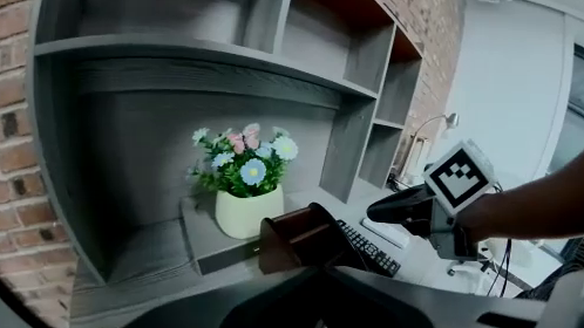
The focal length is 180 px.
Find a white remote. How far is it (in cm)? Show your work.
Position in the image: (384, 230)
Edges: (364, 218), (407, 244)
Span in pixels = √((407 - 364)² + (244 - 218)²) = 50 px
Actual span ≈ 13.7 cm
Depth = focal length · actual span / span in pixels = 180 · 13.7 / 50 = 49.3 cm
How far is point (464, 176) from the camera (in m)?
0.170
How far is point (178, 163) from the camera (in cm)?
30.6
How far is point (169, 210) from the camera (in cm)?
32.5
